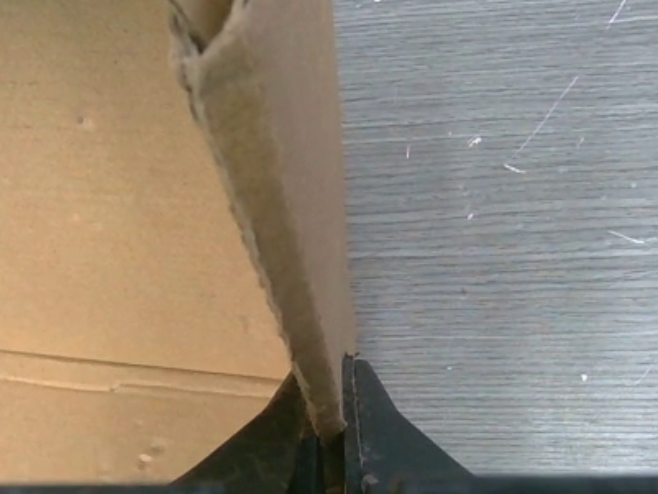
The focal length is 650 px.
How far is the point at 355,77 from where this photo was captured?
26.0 cm

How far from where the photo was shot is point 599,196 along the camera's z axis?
0.24 metres

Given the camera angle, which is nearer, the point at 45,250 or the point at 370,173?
the point at 45,250

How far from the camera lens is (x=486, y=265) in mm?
239

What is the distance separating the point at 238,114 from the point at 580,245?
0.20 meters

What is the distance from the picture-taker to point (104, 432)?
0.22m

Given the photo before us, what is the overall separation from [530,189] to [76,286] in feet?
0.53

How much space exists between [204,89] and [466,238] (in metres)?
0.19

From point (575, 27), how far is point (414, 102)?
0.07 meters

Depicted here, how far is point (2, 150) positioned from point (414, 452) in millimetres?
121

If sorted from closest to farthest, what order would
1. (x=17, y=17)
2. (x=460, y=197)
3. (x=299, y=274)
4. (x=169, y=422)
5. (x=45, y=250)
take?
1. (x=299, y=274)
2. (x=17, y=17)
3. (x=45, y=250)
4. (x=169, y=422)
5. (x=460, y=197)

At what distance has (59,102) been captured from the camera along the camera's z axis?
141 mm

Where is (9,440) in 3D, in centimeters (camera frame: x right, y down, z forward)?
(-11.5, 6.9, 22.7)

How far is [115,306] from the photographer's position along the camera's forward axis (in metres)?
0.20

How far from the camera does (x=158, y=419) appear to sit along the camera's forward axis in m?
0.22

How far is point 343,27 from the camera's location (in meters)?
0.27

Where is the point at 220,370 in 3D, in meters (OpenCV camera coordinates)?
(-0.037, 0.042, 0.219)

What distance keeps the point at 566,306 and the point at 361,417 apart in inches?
6.04

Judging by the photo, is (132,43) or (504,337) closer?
(132,43)

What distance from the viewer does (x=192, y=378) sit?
22.3cm

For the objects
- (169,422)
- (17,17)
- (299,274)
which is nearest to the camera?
(299,274)

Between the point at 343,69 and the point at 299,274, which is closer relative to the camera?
the point at 299,274

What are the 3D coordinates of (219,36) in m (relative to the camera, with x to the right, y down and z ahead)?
(-0.011, -0.020, 0.064)
